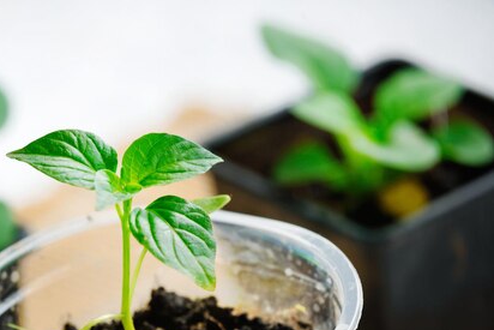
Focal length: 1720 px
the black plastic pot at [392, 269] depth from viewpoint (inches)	19
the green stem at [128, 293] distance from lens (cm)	36
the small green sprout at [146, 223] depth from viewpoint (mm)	340
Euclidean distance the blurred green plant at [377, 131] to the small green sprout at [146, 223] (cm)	20
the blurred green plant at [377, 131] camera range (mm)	527
